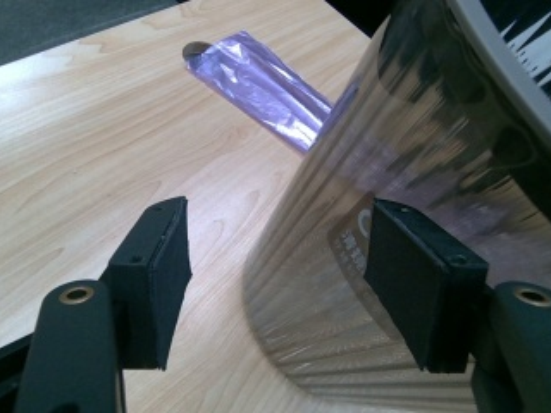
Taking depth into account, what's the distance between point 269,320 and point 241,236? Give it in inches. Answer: 3.5
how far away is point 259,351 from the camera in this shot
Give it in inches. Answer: 11.3
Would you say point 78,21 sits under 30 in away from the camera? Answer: No
